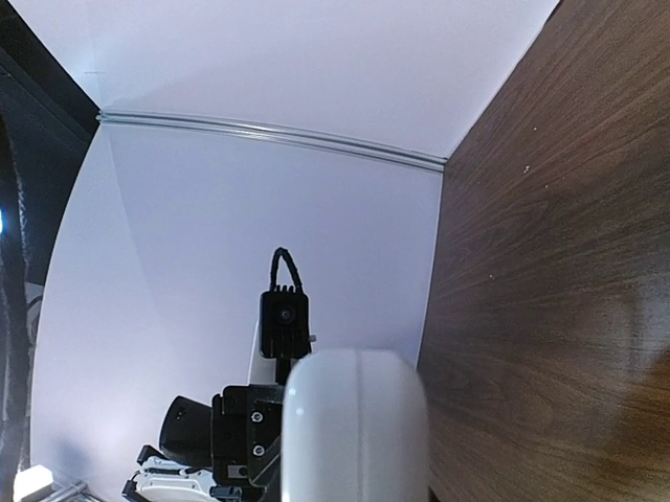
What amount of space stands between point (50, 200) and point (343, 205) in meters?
2.295

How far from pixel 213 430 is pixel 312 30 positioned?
545mm

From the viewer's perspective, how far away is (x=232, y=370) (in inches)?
27.28

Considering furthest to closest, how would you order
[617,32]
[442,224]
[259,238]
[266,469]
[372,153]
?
[372,153] → [259,238] → [442,224] → [617,32] → [266,469]

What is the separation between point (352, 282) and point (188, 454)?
20.96 inches

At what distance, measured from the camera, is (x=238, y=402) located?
20.5 centimetres

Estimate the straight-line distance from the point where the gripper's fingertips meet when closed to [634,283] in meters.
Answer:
0.215

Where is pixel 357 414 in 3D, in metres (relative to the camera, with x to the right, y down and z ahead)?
(0.003, 0.030, 0.061)

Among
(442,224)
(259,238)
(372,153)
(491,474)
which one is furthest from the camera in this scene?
(372,153)

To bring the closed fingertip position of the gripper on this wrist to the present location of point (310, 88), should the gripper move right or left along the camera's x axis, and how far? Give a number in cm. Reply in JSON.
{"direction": "left", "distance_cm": 5.9}

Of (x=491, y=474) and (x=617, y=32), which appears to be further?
(x=491, y=474)

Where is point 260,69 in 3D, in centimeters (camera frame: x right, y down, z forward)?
(-15.0, -33.8, 60.0)

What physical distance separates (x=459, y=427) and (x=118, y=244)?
806mm

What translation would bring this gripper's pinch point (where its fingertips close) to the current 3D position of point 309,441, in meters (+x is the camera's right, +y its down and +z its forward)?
(-0.007, -0.019, -0.033)

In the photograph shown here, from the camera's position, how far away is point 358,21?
0.451m

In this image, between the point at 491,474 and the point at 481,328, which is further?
the point at 481,328

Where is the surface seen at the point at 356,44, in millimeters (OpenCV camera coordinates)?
(26, -326, 502)

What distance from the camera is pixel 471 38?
0.429 meters

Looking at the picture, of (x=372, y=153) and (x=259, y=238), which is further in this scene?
(x=372, y=153)

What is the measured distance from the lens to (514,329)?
337 millimetres

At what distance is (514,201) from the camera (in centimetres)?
39.0

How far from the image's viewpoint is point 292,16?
18.13 inches

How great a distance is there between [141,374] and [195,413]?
553 mm

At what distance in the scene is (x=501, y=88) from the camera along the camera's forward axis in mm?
466

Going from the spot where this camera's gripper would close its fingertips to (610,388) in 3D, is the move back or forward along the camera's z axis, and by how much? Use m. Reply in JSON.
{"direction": "forward", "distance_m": 0.086}

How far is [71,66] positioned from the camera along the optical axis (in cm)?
58.9

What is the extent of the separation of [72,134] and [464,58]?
2762 mm
